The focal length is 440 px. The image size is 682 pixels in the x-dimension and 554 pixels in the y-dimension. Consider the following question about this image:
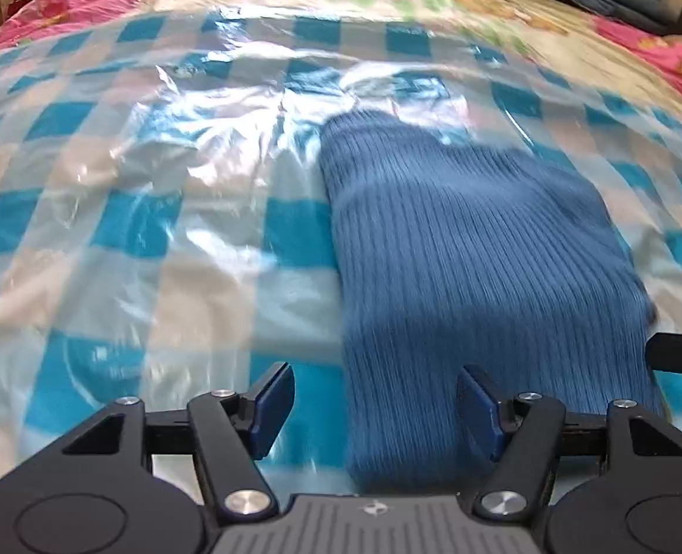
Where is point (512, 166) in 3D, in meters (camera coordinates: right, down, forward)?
(0.117, -0.076, 0.277)

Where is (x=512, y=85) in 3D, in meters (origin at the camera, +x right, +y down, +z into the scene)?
(0.191, -0.217, 0.434)

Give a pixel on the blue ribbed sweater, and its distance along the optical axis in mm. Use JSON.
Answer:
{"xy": [465, 240], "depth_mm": 211}

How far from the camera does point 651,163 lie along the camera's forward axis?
39.0 cm

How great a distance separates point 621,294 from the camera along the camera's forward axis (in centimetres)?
19.9

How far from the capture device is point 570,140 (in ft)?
1.292

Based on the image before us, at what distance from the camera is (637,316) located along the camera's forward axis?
18.9cm

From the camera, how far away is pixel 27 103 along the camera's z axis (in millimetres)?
313

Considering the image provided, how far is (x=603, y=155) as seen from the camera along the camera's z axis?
15.20 inches

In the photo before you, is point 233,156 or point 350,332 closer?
point 350,332

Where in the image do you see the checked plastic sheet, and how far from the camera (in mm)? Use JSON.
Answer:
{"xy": [96, 228], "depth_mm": 239}

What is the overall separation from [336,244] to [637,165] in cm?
37.2

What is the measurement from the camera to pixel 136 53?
40.3 centimetres

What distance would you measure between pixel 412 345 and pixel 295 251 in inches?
4.17

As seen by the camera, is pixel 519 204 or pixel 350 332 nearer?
pixel 350 332

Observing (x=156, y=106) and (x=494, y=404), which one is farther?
(x=156, y=106)

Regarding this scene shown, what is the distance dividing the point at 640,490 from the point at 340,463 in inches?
5.65

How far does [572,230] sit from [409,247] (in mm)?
111

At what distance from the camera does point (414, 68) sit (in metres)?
0.442
